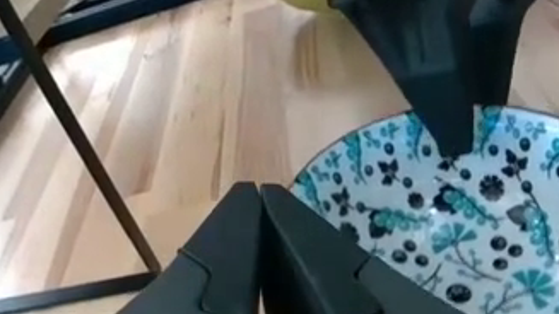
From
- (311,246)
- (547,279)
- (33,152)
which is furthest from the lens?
(33,152)

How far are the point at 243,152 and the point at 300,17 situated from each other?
0.191m

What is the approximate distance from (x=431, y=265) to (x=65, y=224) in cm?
22.5

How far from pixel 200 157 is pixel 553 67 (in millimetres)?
218

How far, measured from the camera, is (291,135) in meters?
0.355

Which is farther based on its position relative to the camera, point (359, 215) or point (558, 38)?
point (558, 38)

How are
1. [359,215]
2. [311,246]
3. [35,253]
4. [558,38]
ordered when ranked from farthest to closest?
[558,38] → [35,253] → [359,215] → [311,246]

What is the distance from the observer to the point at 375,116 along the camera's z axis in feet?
1.139

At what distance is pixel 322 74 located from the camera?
405 millimetres

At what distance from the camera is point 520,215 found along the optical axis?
0.221 m

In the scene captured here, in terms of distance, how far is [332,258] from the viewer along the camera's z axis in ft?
0.251

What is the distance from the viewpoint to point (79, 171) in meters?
0.387

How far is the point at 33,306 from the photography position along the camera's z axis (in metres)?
0.290

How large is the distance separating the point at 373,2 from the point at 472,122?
60 millimetres

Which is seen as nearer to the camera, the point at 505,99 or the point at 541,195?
the point at 541,195

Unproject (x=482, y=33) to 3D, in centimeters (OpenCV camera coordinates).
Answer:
(8.3, -5.2, 23.6)

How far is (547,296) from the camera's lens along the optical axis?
20.3 centimetres

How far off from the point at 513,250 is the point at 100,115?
13.18 inches

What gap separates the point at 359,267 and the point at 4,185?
0.391m

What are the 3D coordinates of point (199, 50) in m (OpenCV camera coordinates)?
(-0.074, -0.098, 0.499)

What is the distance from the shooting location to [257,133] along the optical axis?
367mm

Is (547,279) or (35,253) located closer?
(547,279)

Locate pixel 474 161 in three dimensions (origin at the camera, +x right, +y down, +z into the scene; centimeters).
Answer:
(7.8, 0.1, 23.5)
